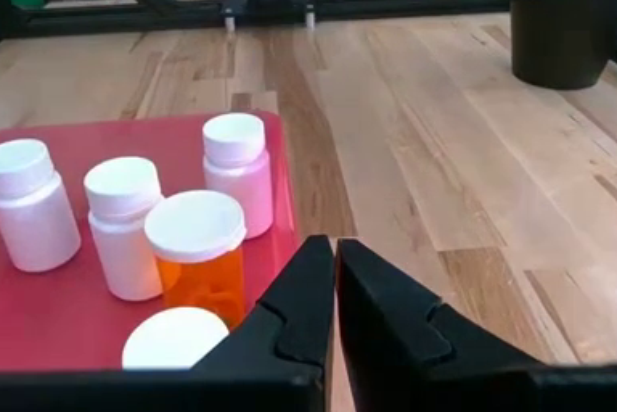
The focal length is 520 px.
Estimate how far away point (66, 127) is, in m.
0.33
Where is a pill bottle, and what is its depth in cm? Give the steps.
Position in the image: (26, 192)
Opposite edges: (8, 143), (50, 269)
Size in pixels = sqrt((50 - 8)**2 + (269 - 143)**2) = 133 px
True size ~ 7.8 cm
Depth = focal length * true size / size in pixels = 520 * 7.8 / 133 = 30.5 cm
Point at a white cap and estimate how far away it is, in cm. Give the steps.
Position in the image: (196, 221)
Opposite edges: (147, 233), (244, 219)
Size in pixels = sqrt((244 - 147)**2 + (233 - 219)**2) = 98 px
True size ~ 4.4 cm
Depth = focal length * true size / size in pixels = 520 * 4.4 / 98 = 23.3 cm
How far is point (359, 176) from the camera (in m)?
0.39
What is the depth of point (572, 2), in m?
0.45
